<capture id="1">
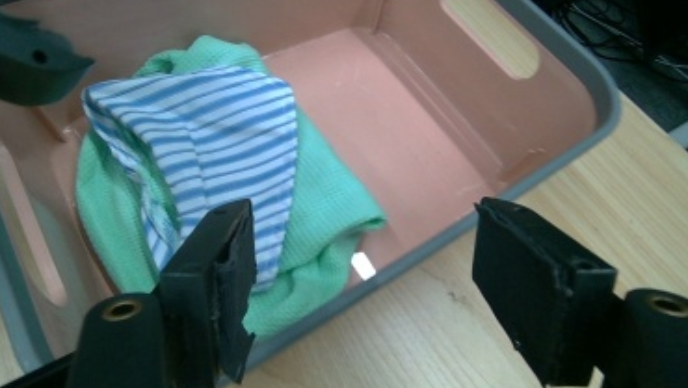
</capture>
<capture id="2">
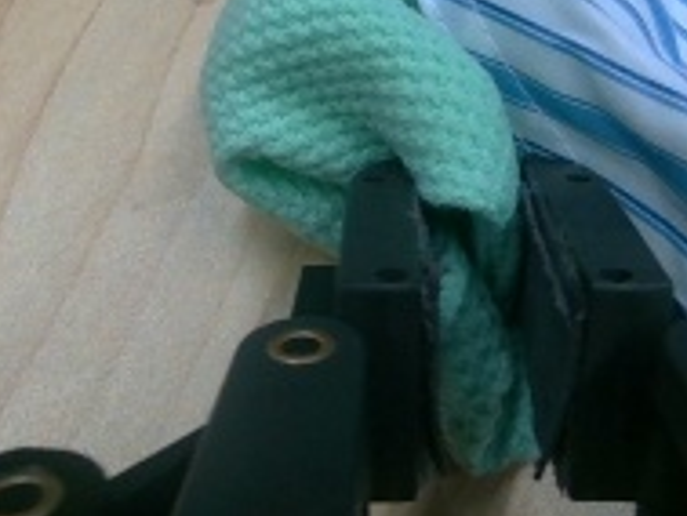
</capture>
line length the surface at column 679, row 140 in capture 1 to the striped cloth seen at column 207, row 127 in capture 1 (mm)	1596
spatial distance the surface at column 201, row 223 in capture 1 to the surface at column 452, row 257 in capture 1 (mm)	189
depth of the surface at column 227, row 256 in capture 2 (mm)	115
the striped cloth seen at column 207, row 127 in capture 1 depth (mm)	222
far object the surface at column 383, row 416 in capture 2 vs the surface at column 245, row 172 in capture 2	surface at column 245, row 172 in capture 2
